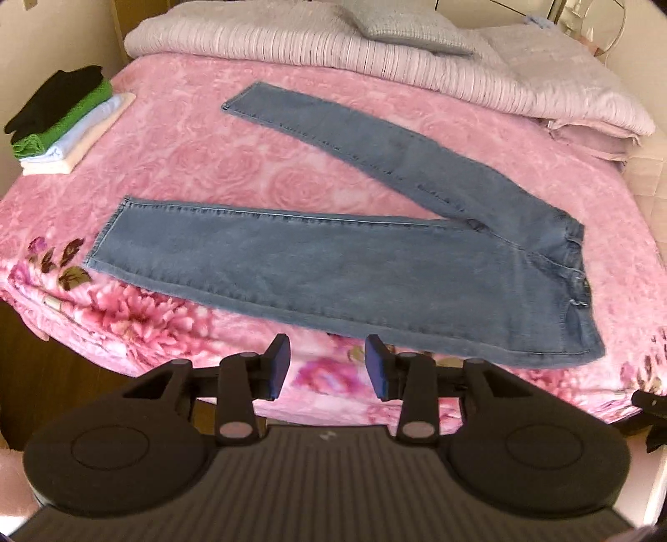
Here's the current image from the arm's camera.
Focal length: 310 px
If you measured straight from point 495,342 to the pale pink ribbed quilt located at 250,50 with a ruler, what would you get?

94.9 cm

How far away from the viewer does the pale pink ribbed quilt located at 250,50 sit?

72.4 cm

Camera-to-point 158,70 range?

72.0 cm

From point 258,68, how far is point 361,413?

89.2 cm

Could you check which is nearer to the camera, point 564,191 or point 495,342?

point 495,342

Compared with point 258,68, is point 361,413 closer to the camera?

yes

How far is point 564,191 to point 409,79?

53.9 cm

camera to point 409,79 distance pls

76.4 cm

